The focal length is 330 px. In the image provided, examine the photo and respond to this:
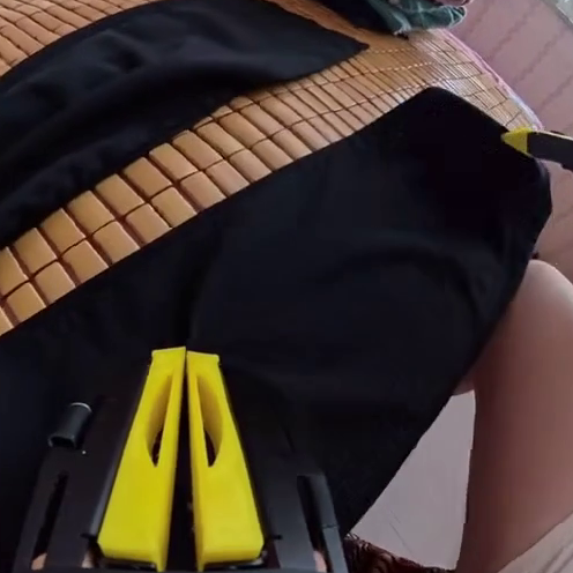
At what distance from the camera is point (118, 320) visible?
0.540ft

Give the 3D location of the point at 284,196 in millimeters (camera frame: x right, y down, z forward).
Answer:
(1, -67, 246)

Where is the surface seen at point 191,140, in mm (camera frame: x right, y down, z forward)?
(-74, -128, 261)

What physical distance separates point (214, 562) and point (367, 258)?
8.90 inches

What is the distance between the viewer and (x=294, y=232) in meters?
0.235

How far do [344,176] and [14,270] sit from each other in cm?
27.2

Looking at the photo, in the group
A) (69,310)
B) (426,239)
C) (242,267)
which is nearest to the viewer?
(69,310)

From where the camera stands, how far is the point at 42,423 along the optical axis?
0.125m

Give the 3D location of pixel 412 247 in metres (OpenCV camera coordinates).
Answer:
(0.106, -0.034, 0.271)

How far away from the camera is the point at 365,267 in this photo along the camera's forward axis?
24.6 centimetres

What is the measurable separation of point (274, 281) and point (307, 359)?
0.054 meters

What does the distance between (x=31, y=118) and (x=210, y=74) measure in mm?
165

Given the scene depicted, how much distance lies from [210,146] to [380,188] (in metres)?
0.151

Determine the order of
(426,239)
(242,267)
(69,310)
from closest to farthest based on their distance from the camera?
(69,310) < (242,267) < (426,239)

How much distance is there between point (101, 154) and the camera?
216 millimetres

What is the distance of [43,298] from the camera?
17.6 centimetres

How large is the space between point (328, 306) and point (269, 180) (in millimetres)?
104

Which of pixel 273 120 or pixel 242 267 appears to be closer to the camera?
pixel 242 267

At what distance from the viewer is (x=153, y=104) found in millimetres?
246

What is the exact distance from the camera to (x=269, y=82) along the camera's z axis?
32.7 cm

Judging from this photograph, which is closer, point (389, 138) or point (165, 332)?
point (165, 332)

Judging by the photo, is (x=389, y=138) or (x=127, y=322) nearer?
(x=127, y=322)

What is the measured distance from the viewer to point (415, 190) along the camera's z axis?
1.022 feet
